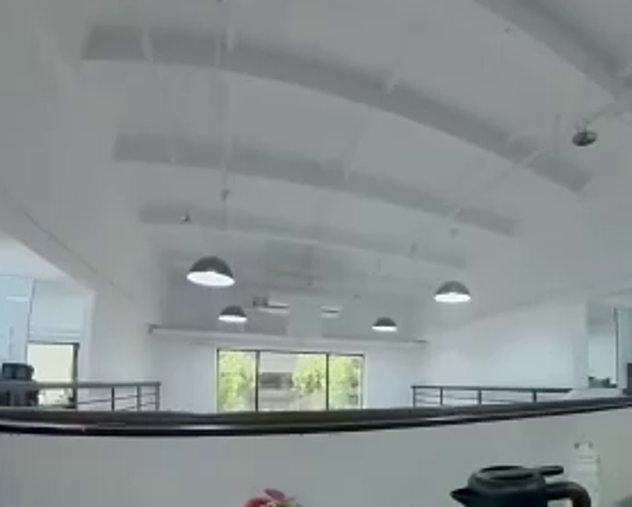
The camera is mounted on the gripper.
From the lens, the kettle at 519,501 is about 0.24 m away.
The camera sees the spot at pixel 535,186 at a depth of 3.82 m.
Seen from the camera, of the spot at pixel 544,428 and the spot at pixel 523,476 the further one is the spot at pixel 544,428.
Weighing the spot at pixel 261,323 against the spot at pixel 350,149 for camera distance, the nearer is the spot at pixel 350,149.
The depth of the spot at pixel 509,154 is 3.42 m.
